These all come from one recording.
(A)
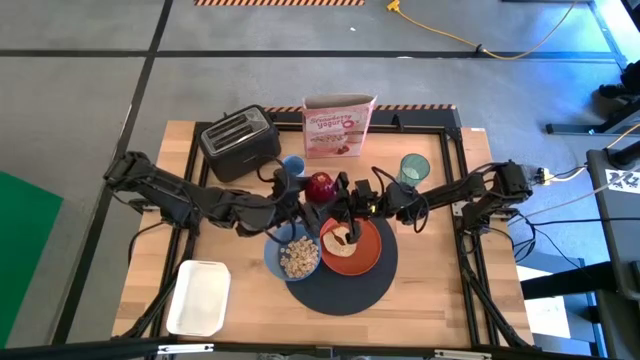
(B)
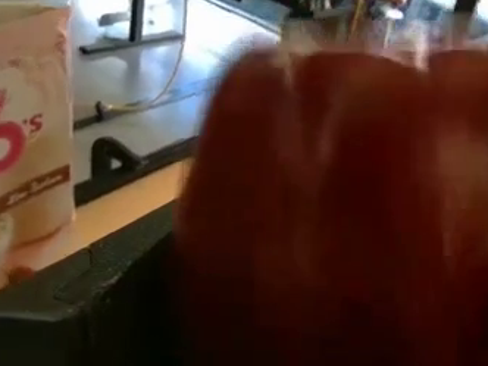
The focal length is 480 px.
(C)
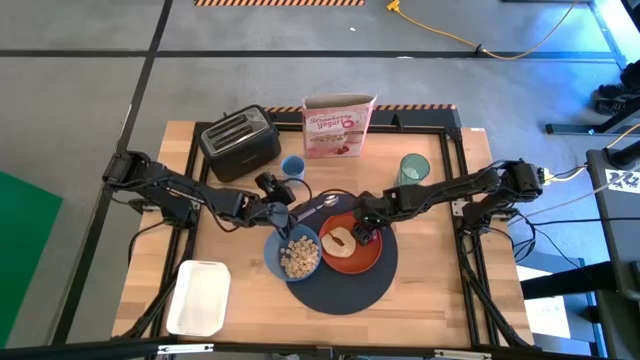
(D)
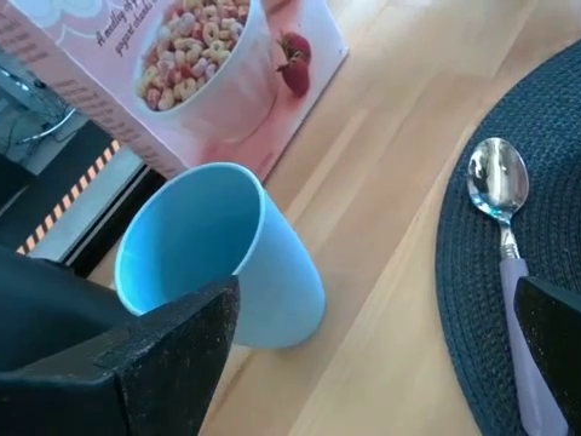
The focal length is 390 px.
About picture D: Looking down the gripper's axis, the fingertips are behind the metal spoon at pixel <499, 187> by 126 millimetres.
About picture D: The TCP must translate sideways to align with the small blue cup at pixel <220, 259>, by 77 millimetres to the left.
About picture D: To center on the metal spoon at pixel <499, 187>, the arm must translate right.
